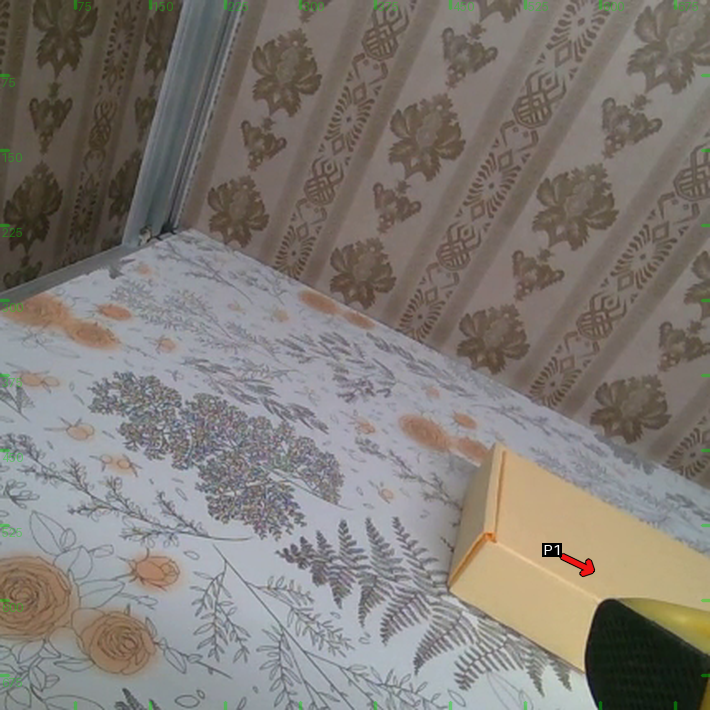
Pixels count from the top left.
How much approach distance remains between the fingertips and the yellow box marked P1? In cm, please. 18.5 centimeters
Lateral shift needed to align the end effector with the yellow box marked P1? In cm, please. Right: 16.3 centimeters
